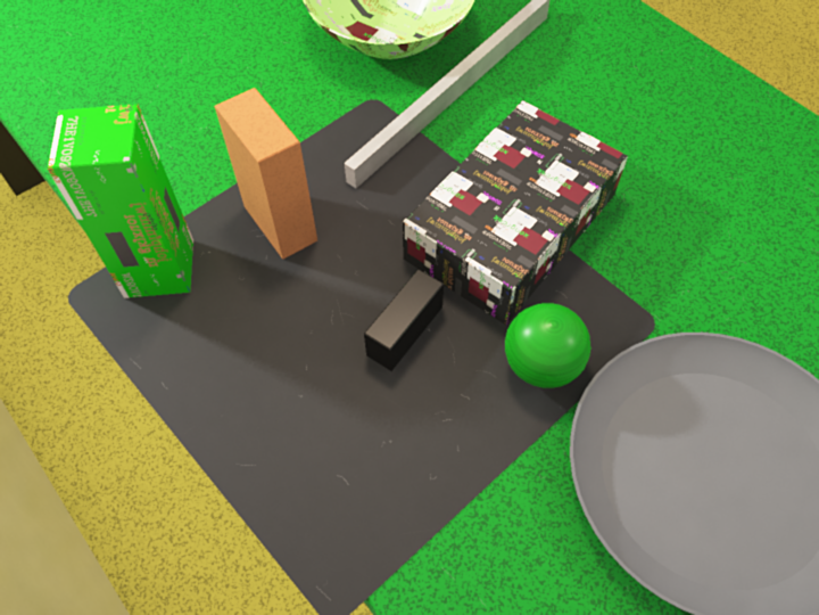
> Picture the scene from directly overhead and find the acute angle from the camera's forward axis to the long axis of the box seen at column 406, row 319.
36 deg
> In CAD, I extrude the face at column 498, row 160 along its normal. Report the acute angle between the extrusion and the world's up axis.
0 deg
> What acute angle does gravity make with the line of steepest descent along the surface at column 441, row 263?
0 deg
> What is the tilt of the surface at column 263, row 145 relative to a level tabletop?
0 deg
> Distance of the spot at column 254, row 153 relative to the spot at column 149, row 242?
9.5 centimetres
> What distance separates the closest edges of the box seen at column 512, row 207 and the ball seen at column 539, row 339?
1.1 centimetres
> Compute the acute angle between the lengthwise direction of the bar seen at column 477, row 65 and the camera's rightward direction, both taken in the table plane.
50 deg
